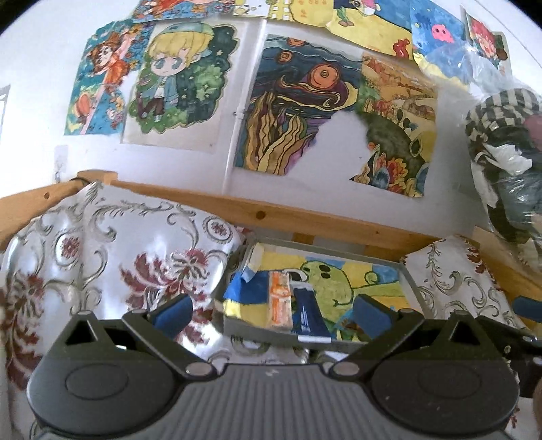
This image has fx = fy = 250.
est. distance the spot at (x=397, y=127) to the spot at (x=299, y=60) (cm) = 30.5
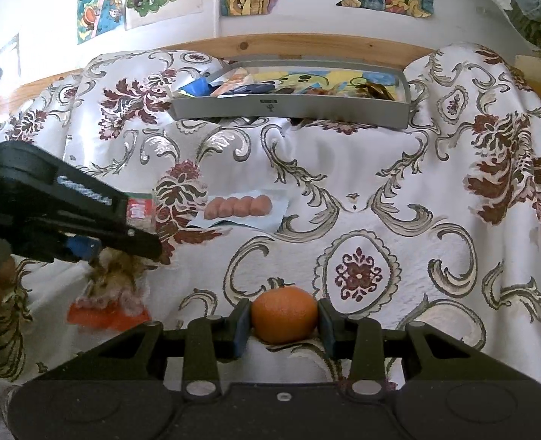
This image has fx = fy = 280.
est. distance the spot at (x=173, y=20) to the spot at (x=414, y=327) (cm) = 84.5
